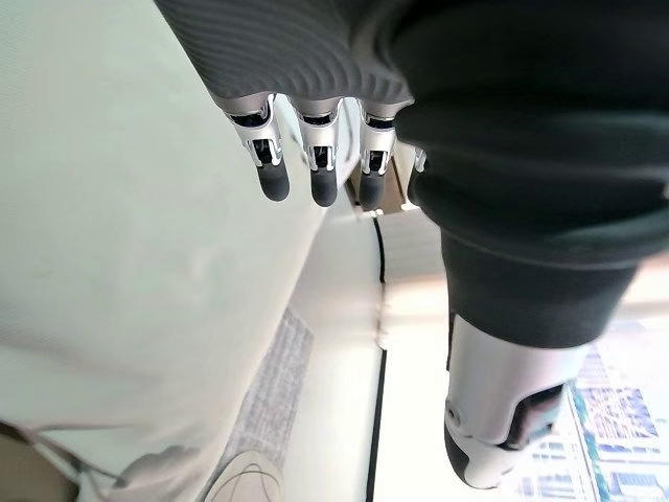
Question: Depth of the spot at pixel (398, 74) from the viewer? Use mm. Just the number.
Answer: 62

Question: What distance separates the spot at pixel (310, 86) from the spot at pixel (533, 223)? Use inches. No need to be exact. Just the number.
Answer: 2

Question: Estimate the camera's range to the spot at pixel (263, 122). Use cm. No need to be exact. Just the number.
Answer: 12

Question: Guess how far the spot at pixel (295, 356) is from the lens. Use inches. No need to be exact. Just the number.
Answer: 59

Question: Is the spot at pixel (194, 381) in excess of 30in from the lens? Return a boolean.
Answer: false

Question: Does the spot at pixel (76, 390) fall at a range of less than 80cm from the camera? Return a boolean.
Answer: true

